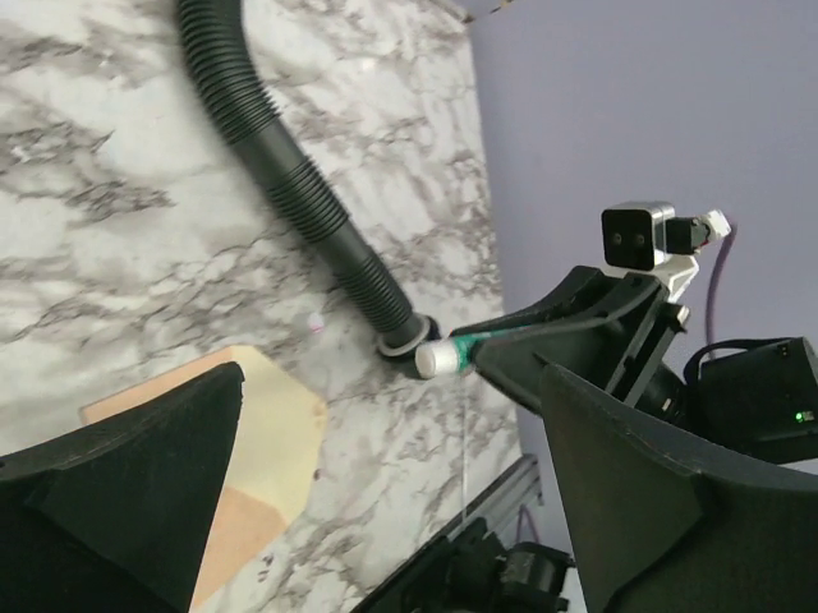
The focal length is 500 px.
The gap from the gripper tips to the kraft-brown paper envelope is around 305 millimeters.
